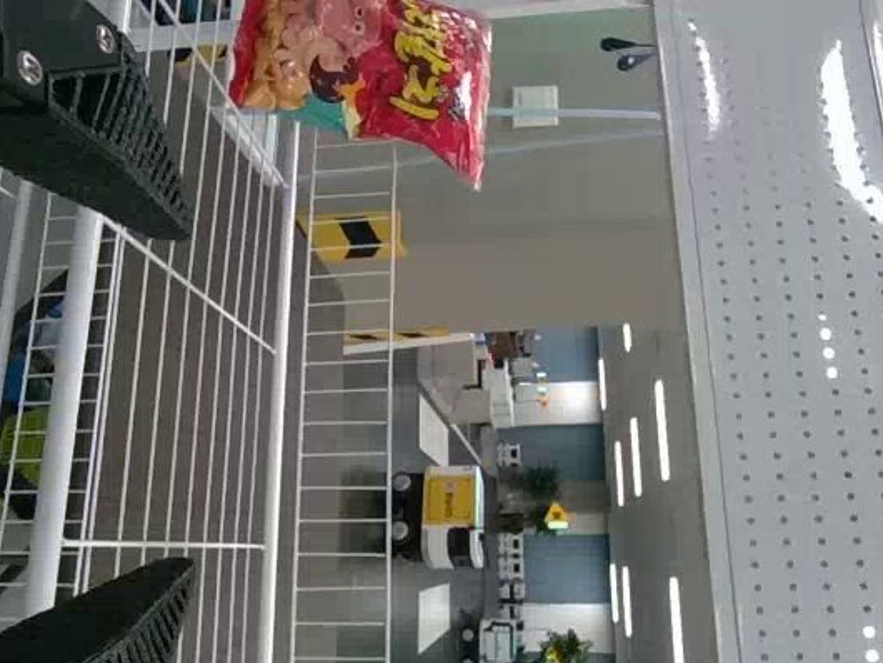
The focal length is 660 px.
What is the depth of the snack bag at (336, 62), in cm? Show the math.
Actual span ≈ 21.6 cm
Endpoints: (237, 35), (487, 104)
Apparent span = √((487 − 237)² + (104 − 35)²) = 259 px
Depth = focal length × actual span / apparent span = 660 × 21.6 / 259 = 55.0 cm
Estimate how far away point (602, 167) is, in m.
1.678
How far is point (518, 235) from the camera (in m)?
1.701
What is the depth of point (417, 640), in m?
5.838
